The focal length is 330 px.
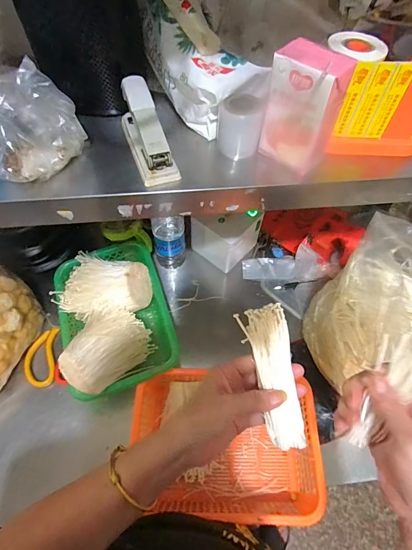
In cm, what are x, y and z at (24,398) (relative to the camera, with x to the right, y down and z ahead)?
(-30.1, 20.6, 55.0)

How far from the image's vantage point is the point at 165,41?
1.158ft

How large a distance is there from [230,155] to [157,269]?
0.32m

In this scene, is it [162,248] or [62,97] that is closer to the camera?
[62,97]

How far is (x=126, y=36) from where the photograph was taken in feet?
1.22

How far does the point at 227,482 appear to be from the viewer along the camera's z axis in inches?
19.91

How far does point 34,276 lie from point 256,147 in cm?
46.5

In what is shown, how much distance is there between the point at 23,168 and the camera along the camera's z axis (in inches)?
12.83

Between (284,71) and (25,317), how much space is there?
56.5 centimetres

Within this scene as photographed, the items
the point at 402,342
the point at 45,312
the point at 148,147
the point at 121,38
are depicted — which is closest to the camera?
the point at 402,342

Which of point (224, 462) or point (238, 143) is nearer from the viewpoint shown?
point (238, 143)

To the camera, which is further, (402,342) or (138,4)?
(138,4)

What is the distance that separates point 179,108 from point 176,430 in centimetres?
35.5

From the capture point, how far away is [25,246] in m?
0.58

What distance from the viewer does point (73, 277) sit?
2.021 ft

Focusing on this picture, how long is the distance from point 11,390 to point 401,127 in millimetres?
666

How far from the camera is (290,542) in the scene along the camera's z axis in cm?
109.8

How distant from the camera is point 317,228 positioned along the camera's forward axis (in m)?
0.70

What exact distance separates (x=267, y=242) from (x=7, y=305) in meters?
0.52

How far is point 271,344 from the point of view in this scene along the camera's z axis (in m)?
0.33

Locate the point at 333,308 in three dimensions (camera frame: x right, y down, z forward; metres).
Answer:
(0.209, 0.055, 0.540)

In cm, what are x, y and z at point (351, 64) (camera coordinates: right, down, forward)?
(12.5, -18.0, 28.4)

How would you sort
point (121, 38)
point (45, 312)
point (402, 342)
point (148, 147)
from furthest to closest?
point (45, 312) > point (121, 38) > point (148, 147) > point (402, 342)
